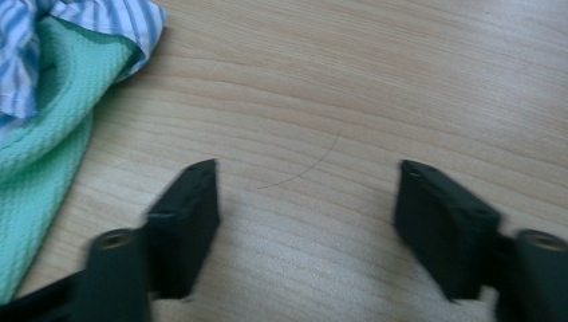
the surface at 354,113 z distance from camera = 128 mm
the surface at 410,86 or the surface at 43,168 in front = The surface at 43,168
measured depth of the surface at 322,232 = 102 mm
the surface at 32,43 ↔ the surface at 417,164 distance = 149 mm
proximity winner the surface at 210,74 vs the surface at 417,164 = The surface at 417,164
